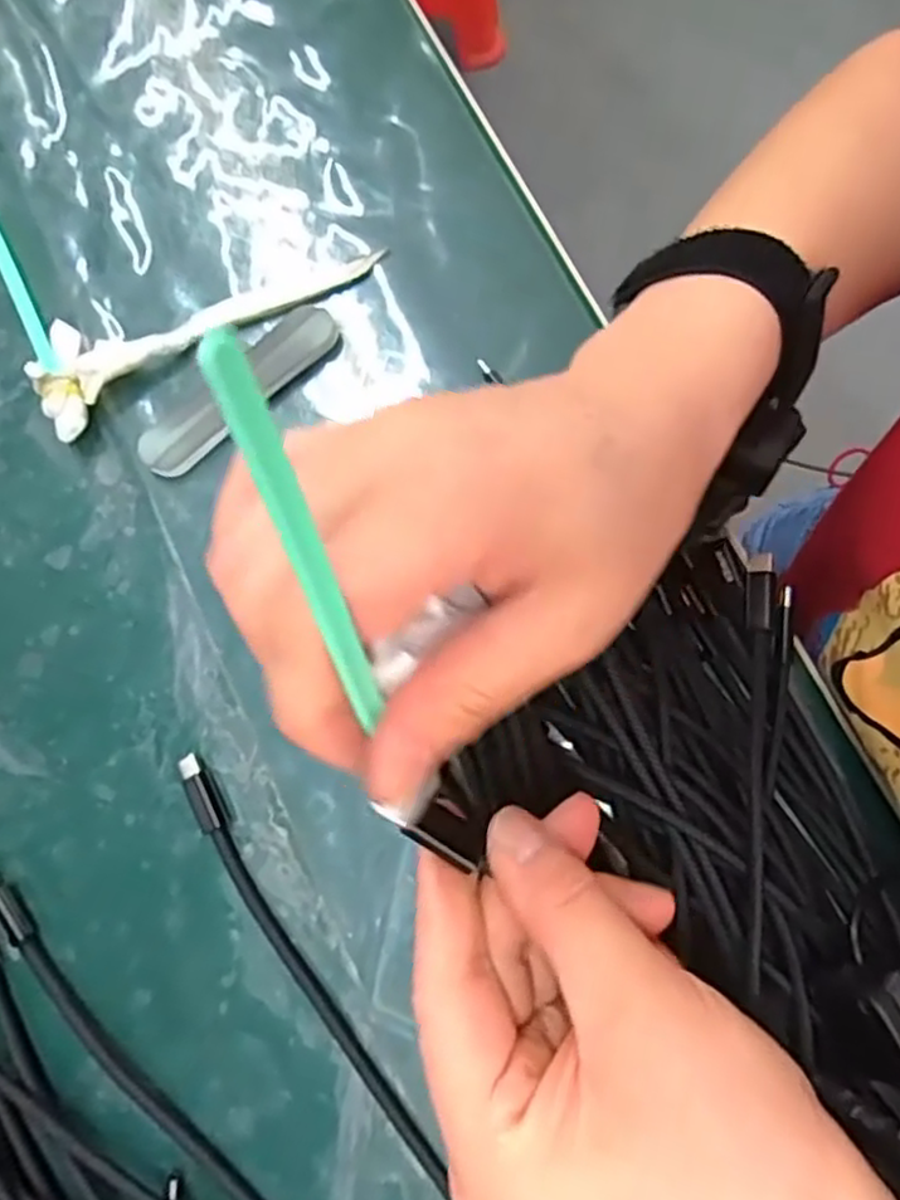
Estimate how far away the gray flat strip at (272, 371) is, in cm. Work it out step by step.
Opposite edges: (145, 467), (331, 316)
Real span ≈ 8.9 cm
Apparent span = √((331 − 145)² + (467 − 316)²) = 240 px
Focal length ≈ 820 px
Distance from the camera = focal length × real span / apparent span = 820 × 8.9 / 240 = 30.4 cm
